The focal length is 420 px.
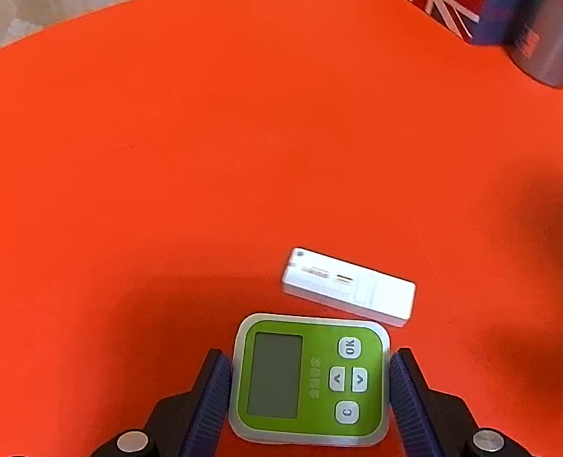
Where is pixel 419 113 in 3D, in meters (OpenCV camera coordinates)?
(0.094, -0.081, 0.270)

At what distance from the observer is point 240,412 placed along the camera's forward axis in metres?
0.111

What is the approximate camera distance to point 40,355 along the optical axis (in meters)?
0.159

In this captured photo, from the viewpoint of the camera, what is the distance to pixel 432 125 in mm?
263

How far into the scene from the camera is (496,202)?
22.5 cm

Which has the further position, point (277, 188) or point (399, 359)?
point (277, 188)

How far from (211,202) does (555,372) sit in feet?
0.640

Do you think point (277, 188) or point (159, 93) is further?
point (159, 93)

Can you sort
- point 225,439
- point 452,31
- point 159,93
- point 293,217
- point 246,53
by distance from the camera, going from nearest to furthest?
1. point 225,439
2. point 293,217
3. point 159,93
4. point 246,53
5. point 452,31

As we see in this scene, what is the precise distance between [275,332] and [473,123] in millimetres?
229

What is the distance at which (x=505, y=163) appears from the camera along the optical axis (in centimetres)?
24.7

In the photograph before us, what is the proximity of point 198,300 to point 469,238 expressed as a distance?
143mm

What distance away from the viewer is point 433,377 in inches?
6.36

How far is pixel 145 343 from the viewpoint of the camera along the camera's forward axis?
16.7 centimetres

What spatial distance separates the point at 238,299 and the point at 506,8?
36.0cm

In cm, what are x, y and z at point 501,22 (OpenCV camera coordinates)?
(20.7, -20.5, 32.7)

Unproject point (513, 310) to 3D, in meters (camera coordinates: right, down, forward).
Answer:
(0.115, 0.040, 0.182)

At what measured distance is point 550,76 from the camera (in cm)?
31.4

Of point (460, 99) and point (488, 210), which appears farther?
point (460, 99)

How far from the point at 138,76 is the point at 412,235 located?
0.223 metres

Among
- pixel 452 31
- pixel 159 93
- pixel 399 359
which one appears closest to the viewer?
pixel 399 359

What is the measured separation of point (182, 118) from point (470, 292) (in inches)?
7.77

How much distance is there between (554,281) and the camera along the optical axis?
19.3cm
